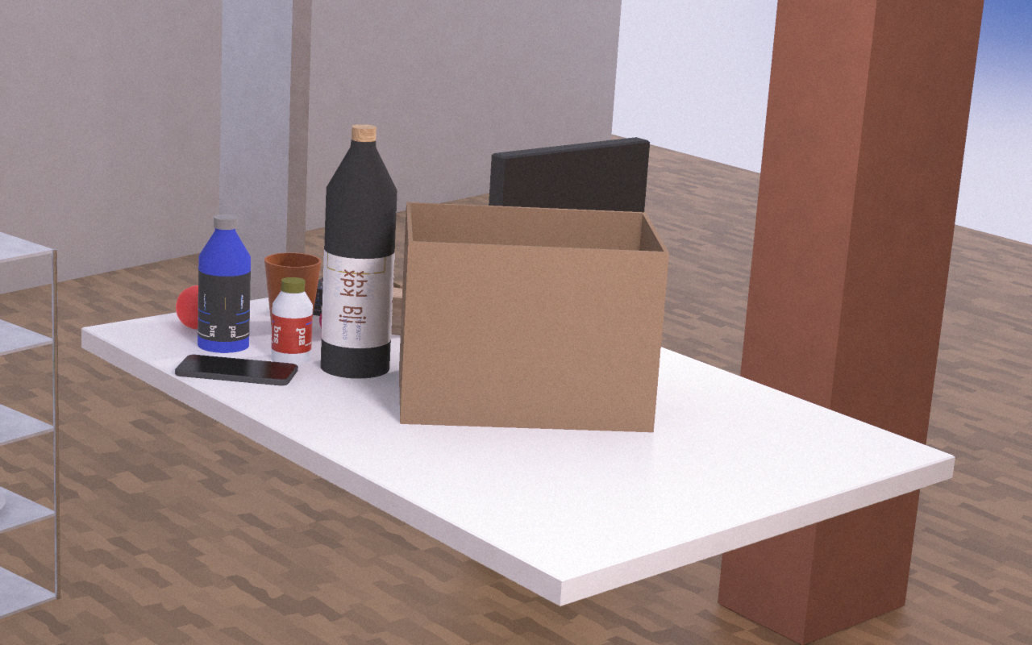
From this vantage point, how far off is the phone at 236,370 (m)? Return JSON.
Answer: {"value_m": 2.31}
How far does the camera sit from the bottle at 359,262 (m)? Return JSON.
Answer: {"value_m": 2.29}
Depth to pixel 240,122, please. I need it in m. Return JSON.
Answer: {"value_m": 4.50}
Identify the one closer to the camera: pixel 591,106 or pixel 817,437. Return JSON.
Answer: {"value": "pixel 817,437"}
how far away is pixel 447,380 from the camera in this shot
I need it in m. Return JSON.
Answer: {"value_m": 2.17}
